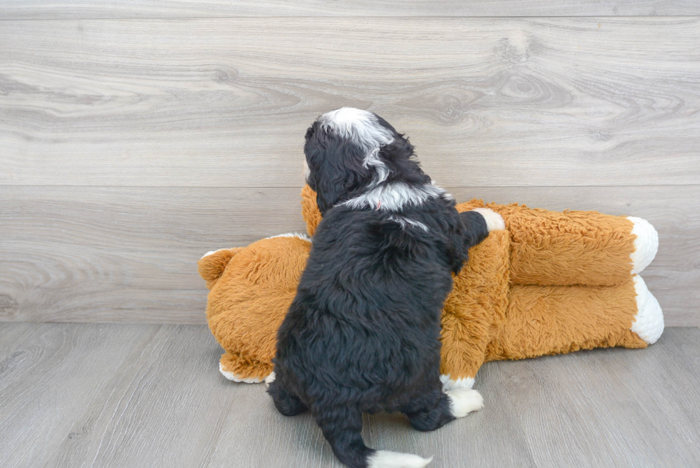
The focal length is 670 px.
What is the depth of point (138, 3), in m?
0.77
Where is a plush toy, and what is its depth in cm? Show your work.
Pixel: (484, 300)
Edges: (209, 304), (645, 286)
Span in the image = sqrt((645 - 209)**2 + (304 - 286)**2) = 436 px
Physical span ~ 49.0 cm
Distance = focal length * physical span / span in the image = 670 * 49.0 / 436 = 75.3 cm
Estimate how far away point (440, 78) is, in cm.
77.5
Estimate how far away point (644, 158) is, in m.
0.79
